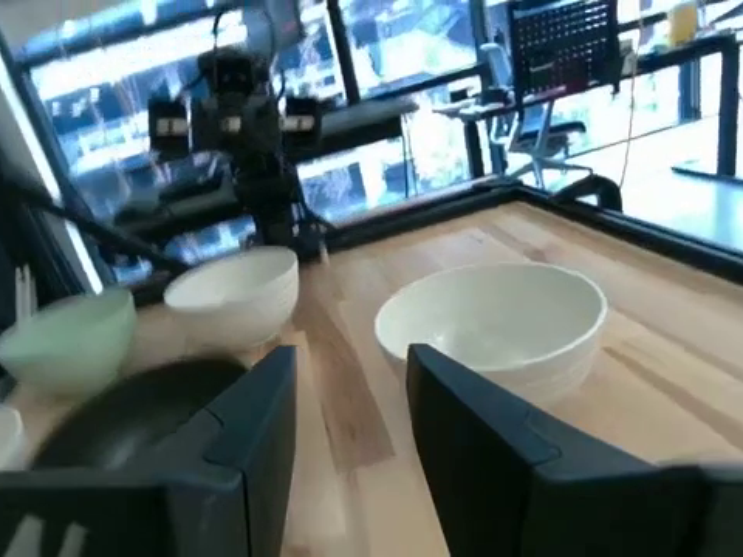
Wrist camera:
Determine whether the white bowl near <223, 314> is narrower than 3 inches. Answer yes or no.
no
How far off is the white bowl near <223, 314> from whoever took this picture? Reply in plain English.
In this image, the depth of the white bowl near <223, 314> is roughly 494 millimeters.
